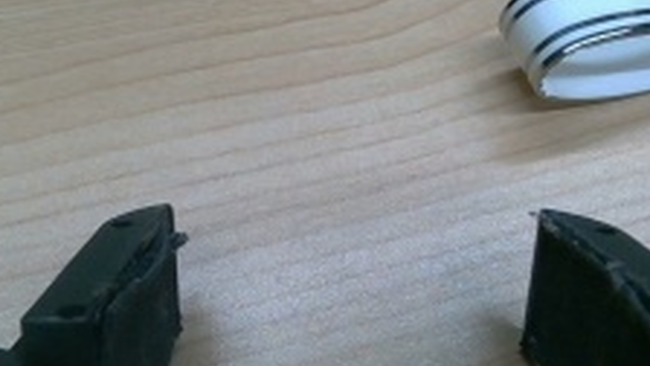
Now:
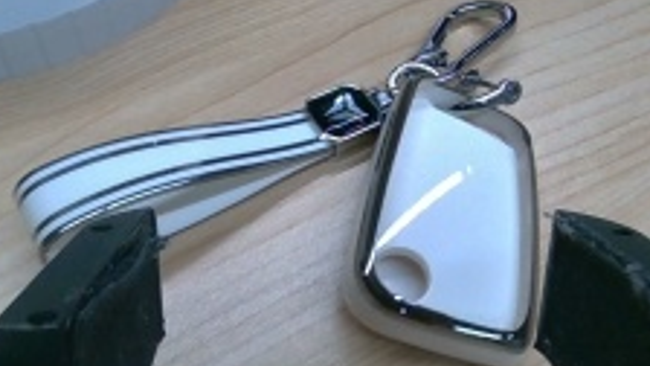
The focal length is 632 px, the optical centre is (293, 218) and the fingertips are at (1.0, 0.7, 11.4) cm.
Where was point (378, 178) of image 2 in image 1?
out of view
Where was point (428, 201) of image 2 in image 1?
out of view
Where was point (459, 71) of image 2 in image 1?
out of view
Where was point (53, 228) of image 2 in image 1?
[558, 46]
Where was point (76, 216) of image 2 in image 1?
[586, 36]
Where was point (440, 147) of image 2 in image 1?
out of view
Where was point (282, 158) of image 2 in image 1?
out of view
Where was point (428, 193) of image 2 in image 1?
out of view
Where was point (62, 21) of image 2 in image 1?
out of view
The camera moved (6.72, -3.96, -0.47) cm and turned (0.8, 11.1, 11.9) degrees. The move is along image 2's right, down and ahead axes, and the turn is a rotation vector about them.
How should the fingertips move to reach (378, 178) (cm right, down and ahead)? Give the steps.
In image 1: out of view, so can't triangulate
Depth ≈ 14.4 cm
Right of the camera = (x − centre x) × depth ÷ focal length = (378 − 293) × 14.4 ÷ 632 = 1.9 cm
Down from the camera = (y − centre y) × depth ÷ focal length = (178 − 218) × 14.4 ÷ 632 = -0.9 cm
From the fingertips = (right, down, depth) − fingertips = (1.9, -0.9, 14.4) − (1.0, 0.7, 11.4) = (0.9, -1.6, 3.0) cm
Between the fingers? no
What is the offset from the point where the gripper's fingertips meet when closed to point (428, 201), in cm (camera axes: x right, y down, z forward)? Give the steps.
In image 1: out of view, so can't triangulate
Depth ≈ 14.1 cm
Right of the camera = (x − centre x) × depth ÷ focal length = (428 − 293) × 14.1 ÷ 632 = 3.0 cm
Down from the camera = (y − centre y) × depth ÷ focal length = (201 − 218) × 14.1 ÷ 632 = -0.4 cm
From the fingertips = (right, down, depth) − fingertips = (3.0, -0.4, 14.1) − (1.0, 0.7, 11.4) = (2.0, -1.1, 2.7) cm
Between the fingers? no
